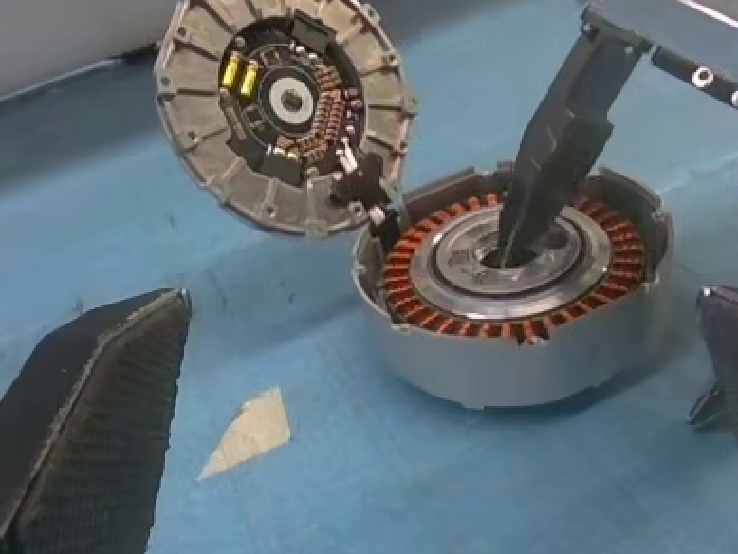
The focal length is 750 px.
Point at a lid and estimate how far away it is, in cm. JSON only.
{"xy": [277, 71], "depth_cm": 24.4}
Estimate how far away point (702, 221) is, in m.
0.258
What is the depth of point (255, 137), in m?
0.236
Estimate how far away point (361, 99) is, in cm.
25.6
